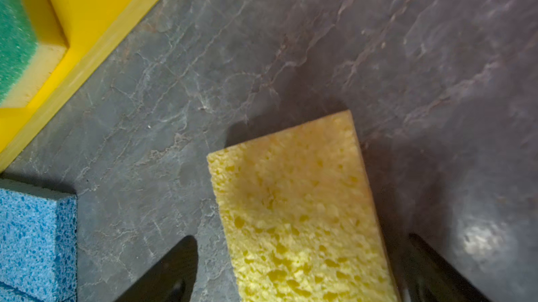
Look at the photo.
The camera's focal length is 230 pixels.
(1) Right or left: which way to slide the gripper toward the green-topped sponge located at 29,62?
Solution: left
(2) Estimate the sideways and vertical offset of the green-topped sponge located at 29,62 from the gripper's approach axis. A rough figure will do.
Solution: left 17 cm, up 5 cm
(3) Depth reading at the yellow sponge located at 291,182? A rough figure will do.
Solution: 10 cm
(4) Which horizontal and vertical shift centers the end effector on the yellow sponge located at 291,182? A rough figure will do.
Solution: left 0 cm, up 2 cm
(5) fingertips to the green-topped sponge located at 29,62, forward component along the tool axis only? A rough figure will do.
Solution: 9 cm
